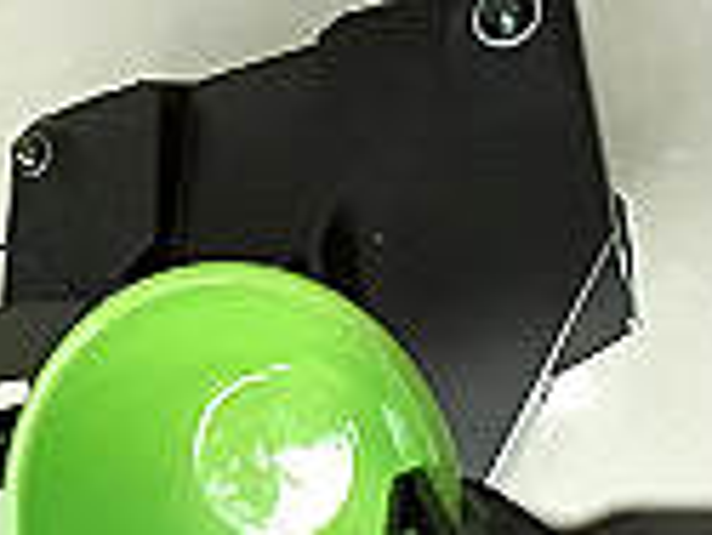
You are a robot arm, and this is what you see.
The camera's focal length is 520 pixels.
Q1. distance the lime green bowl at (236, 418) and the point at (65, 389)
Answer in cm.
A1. 5 cm.

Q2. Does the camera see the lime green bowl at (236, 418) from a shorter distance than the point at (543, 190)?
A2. Yes.

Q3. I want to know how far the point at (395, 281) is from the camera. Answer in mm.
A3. 426 mm.

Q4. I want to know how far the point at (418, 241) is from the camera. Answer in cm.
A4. 43 cm.

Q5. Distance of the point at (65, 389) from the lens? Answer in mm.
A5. 152 mm.

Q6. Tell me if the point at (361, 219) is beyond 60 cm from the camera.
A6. No.

